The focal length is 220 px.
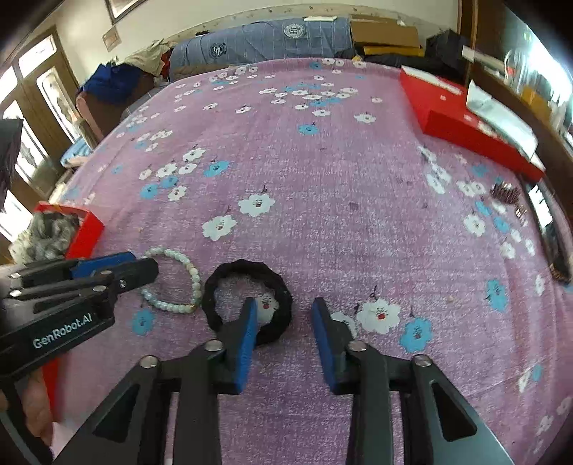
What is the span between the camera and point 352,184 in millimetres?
171

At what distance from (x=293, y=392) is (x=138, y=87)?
6.792 feet

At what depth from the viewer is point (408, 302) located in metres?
0.12

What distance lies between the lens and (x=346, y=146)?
0.20 m

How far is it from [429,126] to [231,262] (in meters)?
0.27

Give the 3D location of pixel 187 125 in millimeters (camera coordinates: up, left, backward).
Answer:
(180, 141, -267)

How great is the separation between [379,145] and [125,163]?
0.34 m

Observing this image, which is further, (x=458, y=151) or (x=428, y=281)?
(x=458, y=151)

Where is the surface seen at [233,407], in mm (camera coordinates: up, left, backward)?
(-95, 29, -102)

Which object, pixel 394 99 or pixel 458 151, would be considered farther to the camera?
pixel 394 99

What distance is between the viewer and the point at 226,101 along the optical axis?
291 millimetres

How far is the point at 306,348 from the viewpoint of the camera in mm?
117

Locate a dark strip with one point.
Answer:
(552, 229)

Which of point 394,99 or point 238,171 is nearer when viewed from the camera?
point 238,171

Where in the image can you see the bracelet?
(195, 278)

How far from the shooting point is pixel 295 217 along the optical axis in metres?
0.16

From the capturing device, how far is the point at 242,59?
1.07 meters

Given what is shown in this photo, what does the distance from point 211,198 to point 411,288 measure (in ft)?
0.56

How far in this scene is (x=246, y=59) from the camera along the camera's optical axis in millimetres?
1064
